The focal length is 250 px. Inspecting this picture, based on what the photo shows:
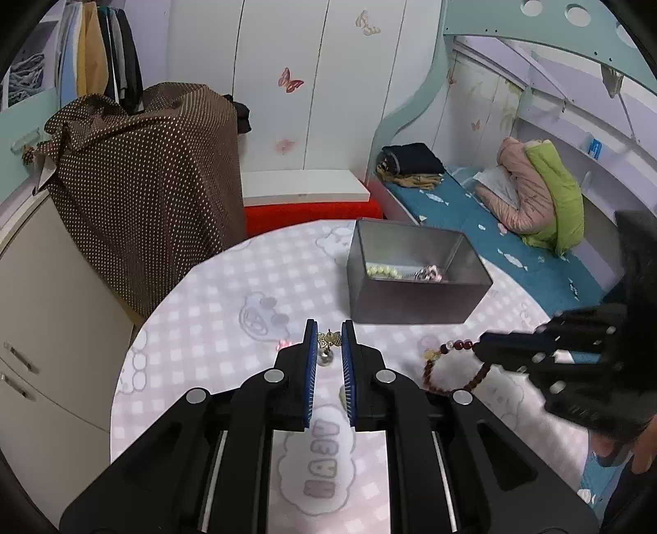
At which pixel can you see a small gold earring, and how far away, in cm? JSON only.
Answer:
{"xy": [330, 340], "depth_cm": 12.9}

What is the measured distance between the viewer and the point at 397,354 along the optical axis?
0.761 feet

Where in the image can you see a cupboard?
(44, 311)

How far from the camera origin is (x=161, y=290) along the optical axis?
2.176ft

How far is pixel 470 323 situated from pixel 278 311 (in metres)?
0.23

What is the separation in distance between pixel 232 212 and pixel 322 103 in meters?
0.75

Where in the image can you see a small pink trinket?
(282,342)

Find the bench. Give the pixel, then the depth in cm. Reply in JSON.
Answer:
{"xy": [196, 328], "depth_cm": 22.4}

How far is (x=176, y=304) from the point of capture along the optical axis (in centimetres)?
24.0

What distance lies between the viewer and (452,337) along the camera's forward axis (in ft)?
0.82

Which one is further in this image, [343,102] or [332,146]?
[332,146]

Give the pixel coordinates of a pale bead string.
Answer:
(380,269)

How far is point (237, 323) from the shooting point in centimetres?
23.7

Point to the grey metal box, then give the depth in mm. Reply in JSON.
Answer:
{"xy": [414, 300], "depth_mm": 231}

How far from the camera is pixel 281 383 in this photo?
0.244 feet

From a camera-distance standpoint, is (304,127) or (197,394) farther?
(304,127)

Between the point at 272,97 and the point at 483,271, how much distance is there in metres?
1.22

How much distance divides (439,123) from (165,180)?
1491 millimetres

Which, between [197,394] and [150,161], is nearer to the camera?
[197,394]

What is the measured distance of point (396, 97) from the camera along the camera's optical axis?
113.2 cm

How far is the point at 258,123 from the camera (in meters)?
1.09

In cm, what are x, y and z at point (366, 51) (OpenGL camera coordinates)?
(18.6, 107.4, -92.5)

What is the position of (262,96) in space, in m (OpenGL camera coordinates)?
(-0.325, 0.814, -0.998)
